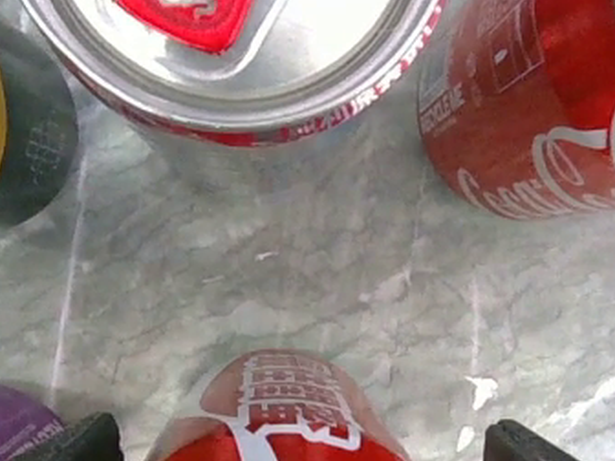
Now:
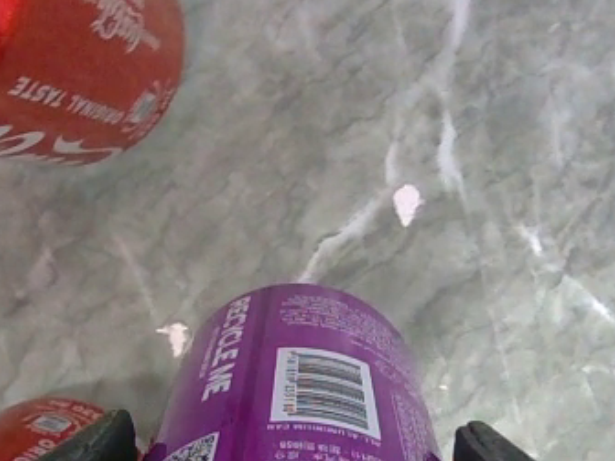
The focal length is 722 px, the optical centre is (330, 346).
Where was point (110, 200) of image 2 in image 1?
[484, 251]
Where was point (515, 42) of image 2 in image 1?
out of view
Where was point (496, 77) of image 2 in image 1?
out of view
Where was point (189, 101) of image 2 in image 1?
hidden
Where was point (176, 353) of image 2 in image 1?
[476, 406]
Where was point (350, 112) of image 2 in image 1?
out of view
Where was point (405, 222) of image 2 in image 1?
out of view
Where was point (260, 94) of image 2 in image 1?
out of view
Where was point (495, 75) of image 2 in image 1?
out of view
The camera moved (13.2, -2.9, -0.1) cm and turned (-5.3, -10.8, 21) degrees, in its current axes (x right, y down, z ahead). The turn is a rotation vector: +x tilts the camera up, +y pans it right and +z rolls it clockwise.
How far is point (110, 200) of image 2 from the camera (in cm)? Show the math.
Same point in image 1: (484, 251)
Lens distortion: small
Without the rotation = (484, 251) rotated by (5.3, 10.8, -21) degrees = (574, 97)
Shift in x = 574 - 110 = 464 px
Pixels from centre = 574 - 330 = 244 px
Depth = (focal length * move right - pixels from centre * move ahead) / shift = (722 * 13.2 - 244 * (-0.1)) / 464 = (9530.4 - (-24.4)) / 464 = 9554.8 / 464 = 20.6 cm
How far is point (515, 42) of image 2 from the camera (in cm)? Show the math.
Same point in image 1: out of view, so can't triangulate
Estimated depth ≈ 19.3 cm
